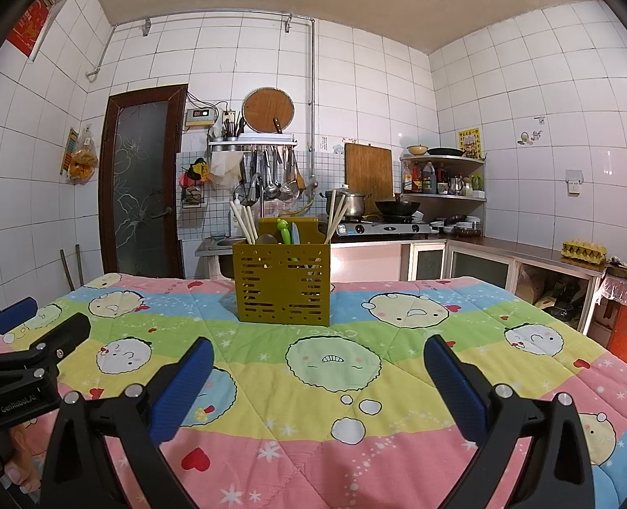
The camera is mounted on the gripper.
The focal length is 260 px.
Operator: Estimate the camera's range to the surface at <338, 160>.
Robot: 186.0 cm
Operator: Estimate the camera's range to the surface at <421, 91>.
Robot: 202.5 cm
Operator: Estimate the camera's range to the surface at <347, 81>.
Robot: 177.2 cm
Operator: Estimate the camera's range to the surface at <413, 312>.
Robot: 40.7 cm
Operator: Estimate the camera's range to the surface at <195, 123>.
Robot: 143.9 cm
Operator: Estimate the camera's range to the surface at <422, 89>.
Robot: 202.5 cm
